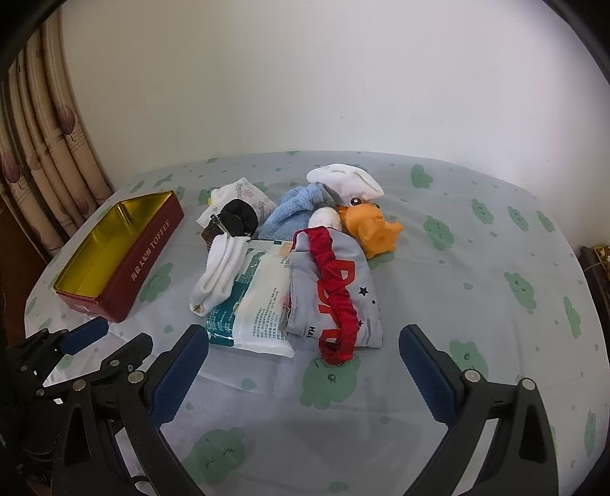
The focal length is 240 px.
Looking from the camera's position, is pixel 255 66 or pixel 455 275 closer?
pixel 455 275

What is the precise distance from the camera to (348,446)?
13.2 cm

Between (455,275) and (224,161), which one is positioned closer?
(455,275)

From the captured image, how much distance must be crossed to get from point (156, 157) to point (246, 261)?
23.54 inches

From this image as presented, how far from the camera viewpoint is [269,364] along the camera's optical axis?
0.187m

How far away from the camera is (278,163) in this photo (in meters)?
0.456

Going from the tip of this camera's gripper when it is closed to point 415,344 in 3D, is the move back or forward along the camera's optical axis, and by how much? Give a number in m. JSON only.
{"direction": "back", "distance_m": 0.043}

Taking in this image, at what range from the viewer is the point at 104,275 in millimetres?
302

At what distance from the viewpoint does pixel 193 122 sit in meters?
0.467

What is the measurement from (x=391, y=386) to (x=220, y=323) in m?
0.155

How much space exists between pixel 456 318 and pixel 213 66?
0.608m

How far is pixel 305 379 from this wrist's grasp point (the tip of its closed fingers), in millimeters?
78

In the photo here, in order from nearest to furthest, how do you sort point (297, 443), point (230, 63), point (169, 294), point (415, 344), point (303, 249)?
point (415, 344) → point (297, 443) → point (303, 249) → point (169, 294) → point (230, 63)

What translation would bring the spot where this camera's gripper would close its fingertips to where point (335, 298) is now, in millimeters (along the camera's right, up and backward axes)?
(24, 5, -52)

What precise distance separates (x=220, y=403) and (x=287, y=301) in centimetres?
10.9

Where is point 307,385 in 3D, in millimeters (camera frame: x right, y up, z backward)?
(3, -104, -171)

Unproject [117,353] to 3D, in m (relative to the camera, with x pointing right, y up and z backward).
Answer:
(-0.126, -0.064, -0.112)

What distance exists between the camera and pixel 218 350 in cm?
20.1

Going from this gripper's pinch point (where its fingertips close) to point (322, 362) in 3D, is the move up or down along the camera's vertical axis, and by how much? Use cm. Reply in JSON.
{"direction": "down", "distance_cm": 5.1}

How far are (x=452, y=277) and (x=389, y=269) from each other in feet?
0.249

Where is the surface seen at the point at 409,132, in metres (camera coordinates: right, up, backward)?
(0.205, 0.243, -0.374)

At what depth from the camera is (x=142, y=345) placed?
0.136m

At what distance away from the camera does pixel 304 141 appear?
1.503 feet

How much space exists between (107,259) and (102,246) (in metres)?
0.037

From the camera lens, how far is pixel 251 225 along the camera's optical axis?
0.272 meters

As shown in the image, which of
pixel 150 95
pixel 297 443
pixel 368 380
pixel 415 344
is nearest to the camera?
pixel 415 344

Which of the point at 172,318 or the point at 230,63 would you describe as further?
the point at 230,63
